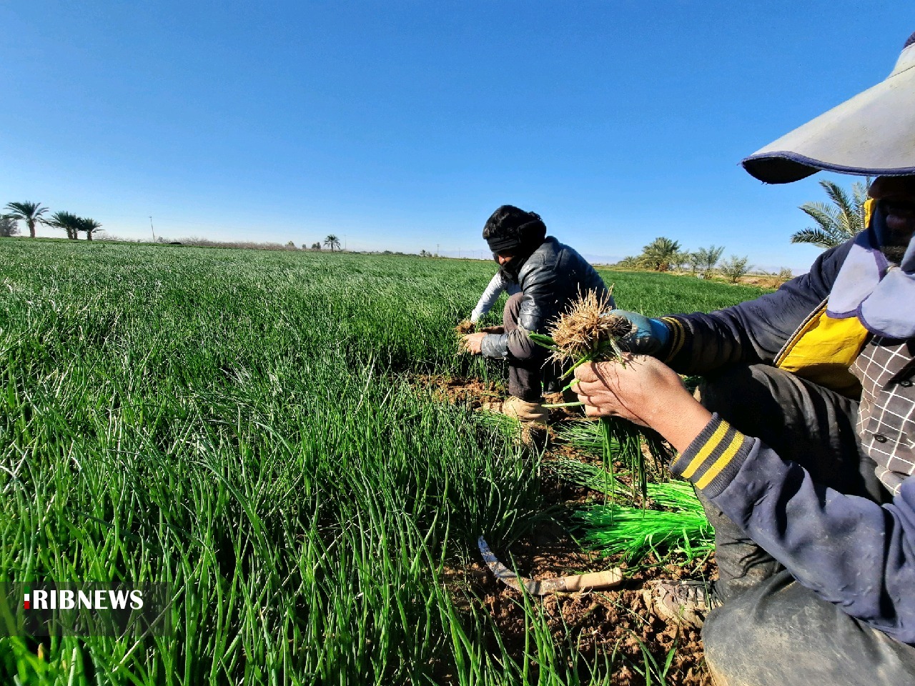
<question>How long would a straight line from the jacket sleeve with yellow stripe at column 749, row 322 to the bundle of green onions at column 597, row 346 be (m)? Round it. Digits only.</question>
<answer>0.43</answer>
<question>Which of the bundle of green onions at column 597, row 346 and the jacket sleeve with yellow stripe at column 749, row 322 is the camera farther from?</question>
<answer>jacket sleeve with yellow stripe</answer>
